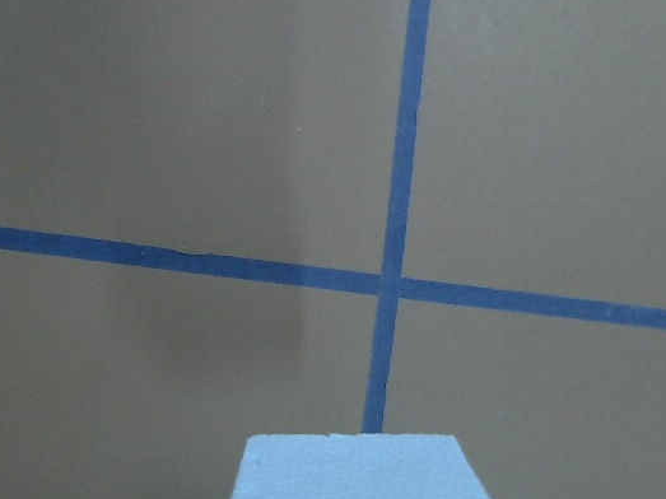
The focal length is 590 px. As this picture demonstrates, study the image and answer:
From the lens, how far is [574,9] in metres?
0.260

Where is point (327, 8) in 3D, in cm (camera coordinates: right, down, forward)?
(-0.2, -10.3, 25.1)

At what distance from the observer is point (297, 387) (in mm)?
250

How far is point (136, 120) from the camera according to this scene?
0.804 feet

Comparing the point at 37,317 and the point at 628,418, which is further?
the point at 628,418

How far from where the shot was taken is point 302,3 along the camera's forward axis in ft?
0.820

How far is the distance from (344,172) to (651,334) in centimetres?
15.3

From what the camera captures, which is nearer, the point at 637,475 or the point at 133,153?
the point at 133,153

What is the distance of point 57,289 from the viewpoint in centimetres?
24.3

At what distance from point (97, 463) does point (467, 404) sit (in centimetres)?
15.9

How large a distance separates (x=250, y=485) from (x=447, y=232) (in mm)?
156

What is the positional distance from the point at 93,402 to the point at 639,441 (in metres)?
0.237

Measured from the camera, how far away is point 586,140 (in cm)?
26.1

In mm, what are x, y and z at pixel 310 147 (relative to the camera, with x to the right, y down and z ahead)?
(-10, -44, 250)

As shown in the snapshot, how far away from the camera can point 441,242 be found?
0.256 meters

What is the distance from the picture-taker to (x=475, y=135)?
256 millimetres

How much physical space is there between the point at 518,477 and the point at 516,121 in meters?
0.155

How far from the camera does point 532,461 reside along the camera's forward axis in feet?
0.855

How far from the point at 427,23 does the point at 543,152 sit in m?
0.075

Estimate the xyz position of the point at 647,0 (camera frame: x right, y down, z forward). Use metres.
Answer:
(0.139, -0.110, 0.263)
